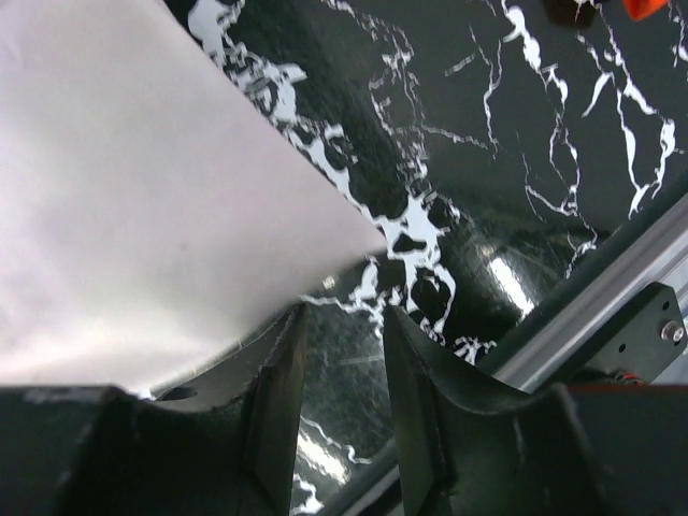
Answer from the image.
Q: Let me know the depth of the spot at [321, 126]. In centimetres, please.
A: 16.4
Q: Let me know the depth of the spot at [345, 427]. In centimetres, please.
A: 21.9
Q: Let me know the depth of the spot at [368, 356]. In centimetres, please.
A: 20.9
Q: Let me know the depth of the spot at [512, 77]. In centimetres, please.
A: 18.7
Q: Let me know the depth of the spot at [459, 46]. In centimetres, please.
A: 17.3
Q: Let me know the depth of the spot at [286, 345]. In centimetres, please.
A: 10.7
